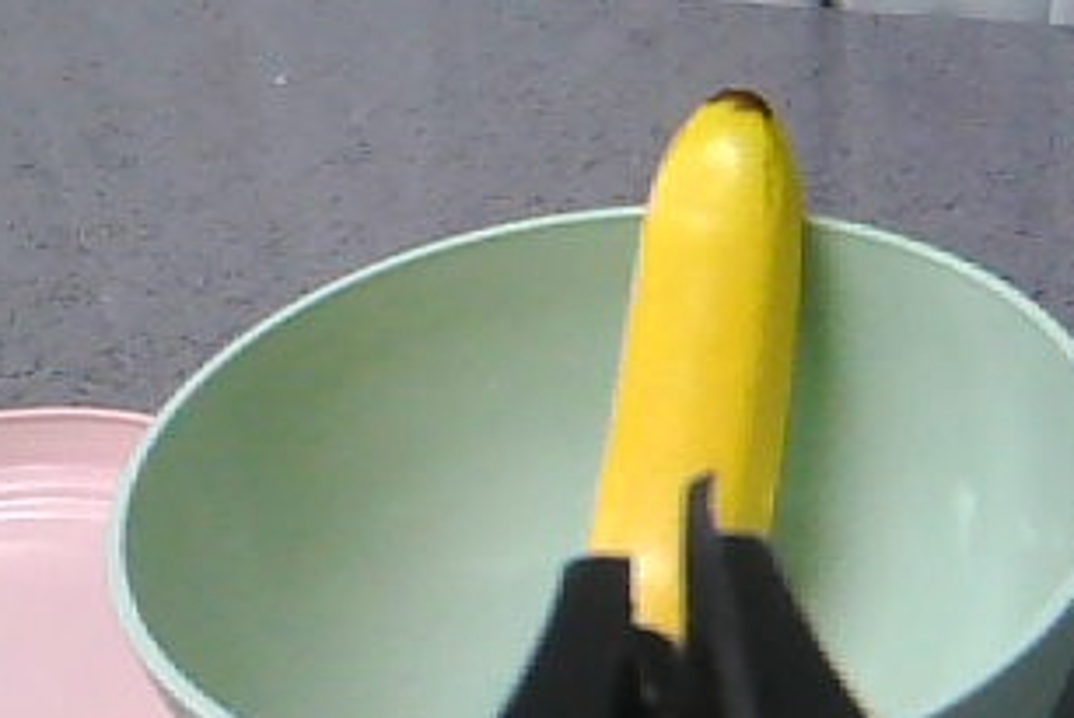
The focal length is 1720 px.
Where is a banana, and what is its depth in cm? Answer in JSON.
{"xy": [701, 404], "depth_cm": 38.0}
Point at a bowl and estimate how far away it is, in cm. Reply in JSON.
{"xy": [351, 513], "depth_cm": 40.8}
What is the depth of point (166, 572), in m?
0.343
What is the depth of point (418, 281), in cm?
42.2
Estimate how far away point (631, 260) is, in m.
0.431
